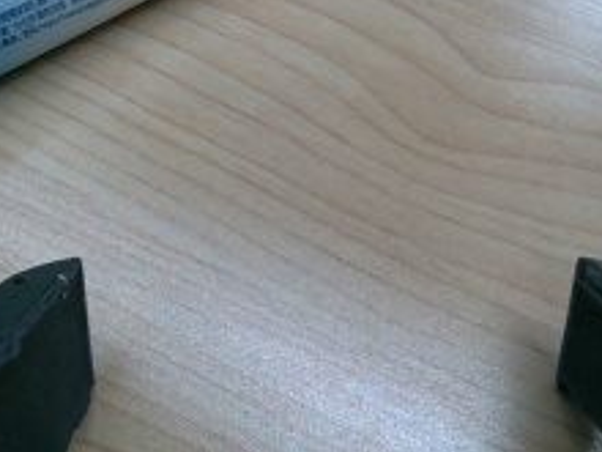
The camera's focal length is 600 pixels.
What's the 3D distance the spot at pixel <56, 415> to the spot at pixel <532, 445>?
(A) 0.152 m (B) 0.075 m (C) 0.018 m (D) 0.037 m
B
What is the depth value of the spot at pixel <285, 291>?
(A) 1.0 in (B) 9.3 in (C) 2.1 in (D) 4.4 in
D
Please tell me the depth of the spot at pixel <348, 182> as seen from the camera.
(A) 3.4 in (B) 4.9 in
B
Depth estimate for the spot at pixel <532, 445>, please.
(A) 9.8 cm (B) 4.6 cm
A
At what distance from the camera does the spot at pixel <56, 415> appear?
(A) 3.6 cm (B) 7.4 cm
B
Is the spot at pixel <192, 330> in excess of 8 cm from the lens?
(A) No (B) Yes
B
